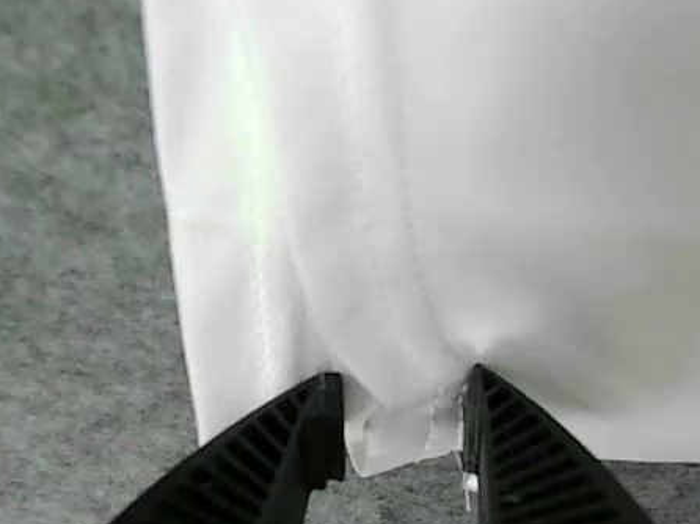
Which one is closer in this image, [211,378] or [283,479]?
[283,479]

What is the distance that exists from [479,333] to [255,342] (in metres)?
0.04

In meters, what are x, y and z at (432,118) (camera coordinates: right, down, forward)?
(0.012, -0.021, 0.105)

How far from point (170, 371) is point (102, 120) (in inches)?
1.94

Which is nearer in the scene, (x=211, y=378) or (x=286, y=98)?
(x=286, y=98)

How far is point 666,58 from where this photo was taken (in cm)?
9.3

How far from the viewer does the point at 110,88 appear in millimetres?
98

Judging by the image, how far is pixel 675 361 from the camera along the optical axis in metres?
0.12

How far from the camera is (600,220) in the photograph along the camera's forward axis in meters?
0.11

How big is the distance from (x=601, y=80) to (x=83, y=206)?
7.7 centimetres

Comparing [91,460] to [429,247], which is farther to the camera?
[91,460]

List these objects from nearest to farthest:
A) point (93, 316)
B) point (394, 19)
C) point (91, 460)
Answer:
point (394, 19) < point (93, 316) < point (91, 460)

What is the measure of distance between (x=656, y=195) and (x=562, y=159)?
1.5 cm

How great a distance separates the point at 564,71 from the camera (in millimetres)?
96

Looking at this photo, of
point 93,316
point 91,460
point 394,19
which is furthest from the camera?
point 91,460

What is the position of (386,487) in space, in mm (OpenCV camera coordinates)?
(8, 48, 150)

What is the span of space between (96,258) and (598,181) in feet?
0.26

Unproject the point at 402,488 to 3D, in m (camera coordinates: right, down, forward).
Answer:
(0.011, 0.048, 0.150)

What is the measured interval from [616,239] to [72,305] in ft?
0.29

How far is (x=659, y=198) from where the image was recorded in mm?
106

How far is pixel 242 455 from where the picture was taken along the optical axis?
107 mm

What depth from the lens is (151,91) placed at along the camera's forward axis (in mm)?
99

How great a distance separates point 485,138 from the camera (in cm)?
10.5
